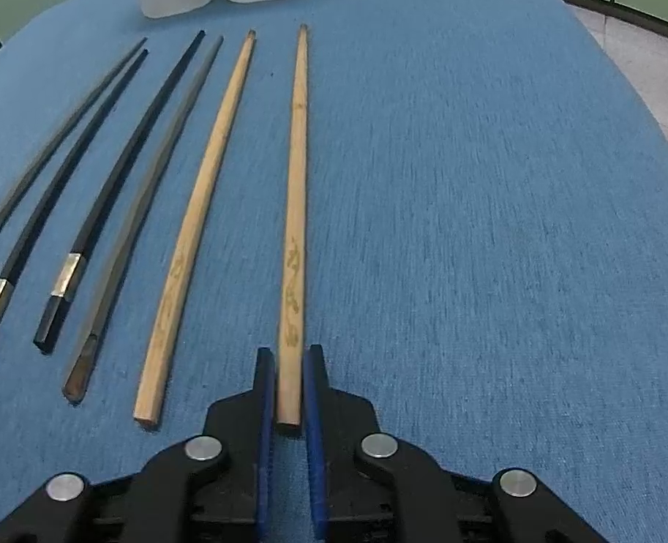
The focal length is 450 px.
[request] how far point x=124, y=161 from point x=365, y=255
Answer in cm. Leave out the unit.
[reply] 12.6
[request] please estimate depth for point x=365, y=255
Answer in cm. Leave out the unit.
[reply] 15.0
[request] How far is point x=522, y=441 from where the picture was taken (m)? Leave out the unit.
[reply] 0.109
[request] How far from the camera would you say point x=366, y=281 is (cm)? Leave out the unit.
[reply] 14.4
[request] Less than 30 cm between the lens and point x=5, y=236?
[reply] Yes.
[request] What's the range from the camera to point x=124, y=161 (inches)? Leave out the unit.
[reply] 7.5
